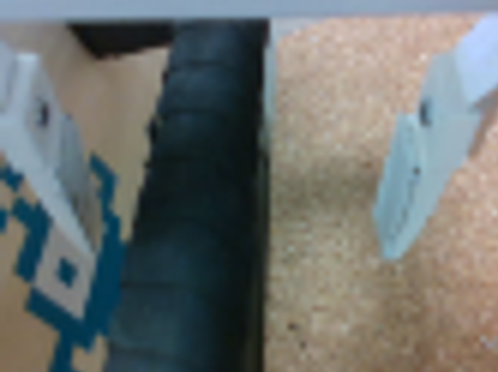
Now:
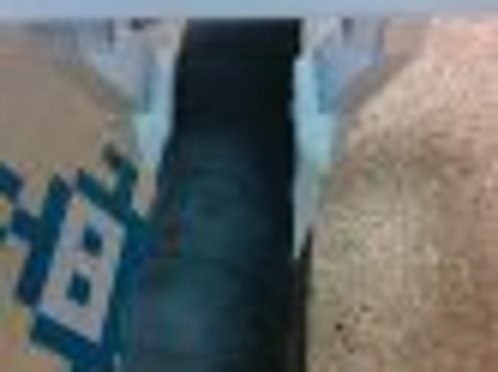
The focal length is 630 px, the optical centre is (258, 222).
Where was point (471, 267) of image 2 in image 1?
[407, 269]
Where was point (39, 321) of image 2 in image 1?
[33, 295]
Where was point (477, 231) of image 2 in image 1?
[412, 239]
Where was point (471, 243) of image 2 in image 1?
[407, 249]
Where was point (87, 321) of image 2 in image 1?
[72, 300]
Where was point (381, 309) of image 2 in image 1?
[330, 308]
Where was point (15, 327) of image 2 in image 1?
[13, 296]
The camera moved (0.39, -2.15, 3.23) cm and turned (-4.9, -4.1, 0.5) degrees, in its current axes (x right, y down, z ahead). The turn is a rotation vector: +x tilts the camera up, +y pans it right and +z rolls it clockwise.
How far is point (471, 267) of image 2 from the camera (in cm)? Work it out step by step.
Same point in image 1: (407, 269)
Lens distortion: small
Without the rotation = (407, 269) rotated by (4.9, 4.1, -0.5) degrees = (455, 214)
Parallax in y = 214 - 267 = -53 px
Pixels from centre = 214 - 222 = -8 px
Depth = (focal length * move down - pixels from centre * move ahead) / parallax = (630 * (-2.15) - (-8) * 3.23) / (-53) = (-1354.5 - (-25.84)) / (-53) = -1328.66 / (-53) = 25.1 cm
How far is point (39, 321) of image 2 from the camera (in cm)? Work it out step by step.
Same point in image 1: (33, 295)
Lens distortion: small
Without the rotation = (33, 295) rotated by (4.9, 4.1, -0.5) degrees = (84, 241)
Parallax in y = 241 - 321 = -80 px
Pixels from centre = 241 - 222 = 19 px
Depth = (focal length * move down - pixels from centre * move ahead) / parallax = (630 * (-2.15) - 19 * 3.23) / (-80) = (-1354.5 - 61.37) / (-80) = -1415.87 / (-80) = 17.7 cm
